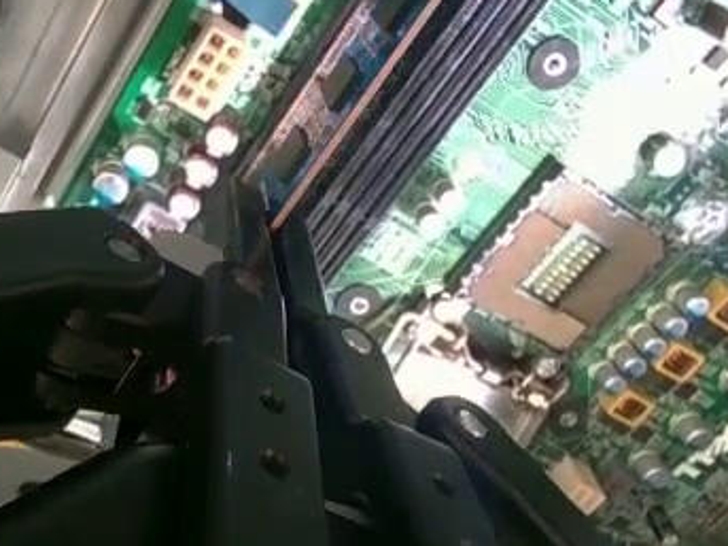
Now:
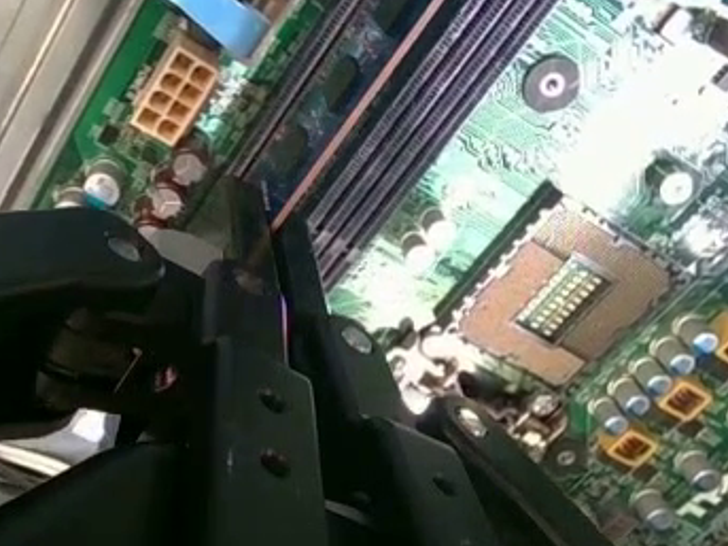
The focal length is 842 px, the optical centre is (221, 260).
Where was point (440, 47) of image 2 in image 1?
[452, 29]
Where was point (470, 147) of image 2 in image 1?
[478, 123]
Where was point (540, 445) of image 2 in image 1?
[543, 406]
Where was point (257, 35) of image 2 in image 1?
[285, 17]
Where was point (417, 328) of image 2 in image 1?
[428, 294]
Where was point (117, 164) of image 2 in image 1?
[153, 138]
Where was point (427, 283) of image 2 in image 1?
[438, 251]
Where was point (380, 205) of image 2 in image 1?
[395, 177]
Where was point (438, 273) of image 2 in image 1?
[448, 241]
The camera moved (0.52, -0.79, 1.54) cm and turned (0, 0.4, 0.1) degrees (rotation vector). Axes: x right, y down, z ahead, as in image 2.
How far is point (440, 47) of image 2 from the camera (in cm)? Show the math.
Same point in image 1: (452, 29)
Lens distortion: small
With the camera's turn undone = (452, 29) rotated by (0, -0.4, -0.1) degrees = (445, 29)
Parallax in y = 29 - 47 = -18 px
Pixels from centre = 29 - 260 = -231 px
Depth = (focal length × move down - pixels from centre × move ahead) / parallax = (842 × (-0.79) - (-231) × 1.54) / (-18) = (-665.18 - (-355.74)) / (-18) = -309.44 / (-18) = 17.2 cm
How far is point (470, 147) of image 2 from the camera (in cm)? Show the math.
Same point in image 1: (478, 123)
Lens distortion: small
With the camera's turn undone = (478, 123) rotated by (0, -0.4, -0.1) degrees = (471, 123)
Parallax in y = 123 - 147 = -24 px
Pixels from centre = 123 - 260 = -137 px
Depth = (focal length × move down - pixels from centre × move ahead) / parallax = (842 × (-0.79) - (-137) × 1.54) / (-24) = (-665.18 - (-210.98)) / (-24) = -454.2 / (-24) = 18.9 cm
